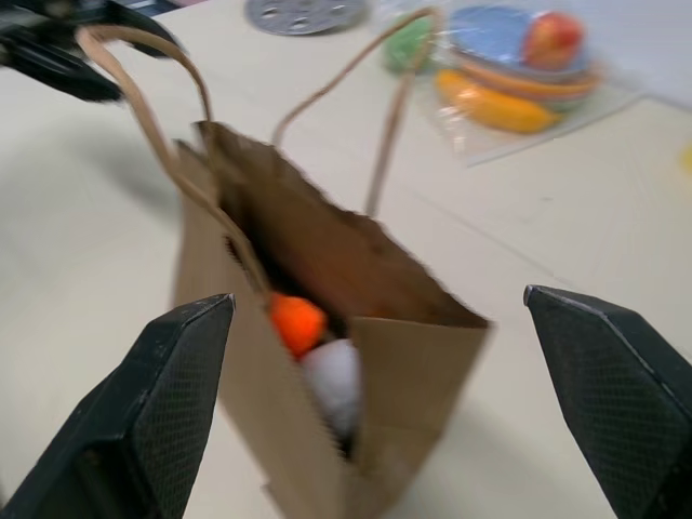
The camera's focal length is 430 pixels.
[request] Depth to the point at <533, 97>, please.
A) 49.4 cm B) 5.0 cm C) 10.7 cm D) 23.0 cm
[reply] A)
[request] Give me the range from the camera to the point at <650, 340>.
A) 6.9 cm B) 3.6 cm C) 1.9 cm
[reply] A)
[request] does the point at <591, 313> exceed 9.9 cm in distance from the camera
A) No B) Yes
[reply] A)
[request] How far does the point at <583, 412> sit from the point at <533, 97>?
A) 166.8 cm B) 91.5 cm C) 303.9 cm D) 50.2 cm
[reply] D)
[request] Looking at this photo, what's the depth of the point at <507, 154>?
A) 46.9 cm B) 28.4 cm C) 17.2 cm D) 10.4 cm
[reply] A)
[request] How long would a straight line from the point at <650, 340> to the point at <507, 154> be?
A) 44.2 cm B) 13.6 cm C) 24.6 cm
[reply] A)
